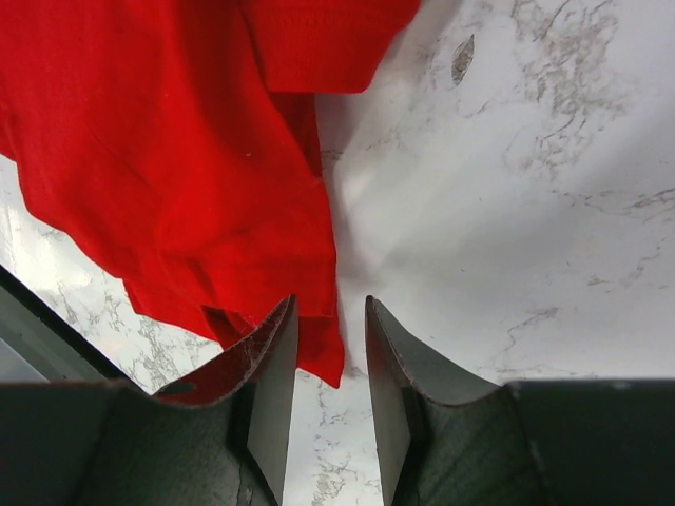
nearer the camera? pixel x=562, y=205 or pixel x=40, y=255 Answer: Pixel x=562, y=205
I need the actual distance from pixel x=662, y=238 to pixel x=261, y=160, not the on-screen one. Answer: 12.3 centimetres
Find the distance between pixel x=662, y=238 and the camera. Answer: 12.0 centimetres
Estimate, in the real 3D scene, the distance from pixel x=40, y=255 to pixel x=231, y=113. Answer: 29.8 centimetres
Depth of pixel x=142, y=209 from the viewer? Answer: 19.1 centimetres
Give me the range from the camera to pixel x=261, y=160. Answer: 12.9 centimetres
Please compute the straight-line distance between pixel x=562, y=205 and pixel x=215, y=265. Answer: 14.3 centimetres
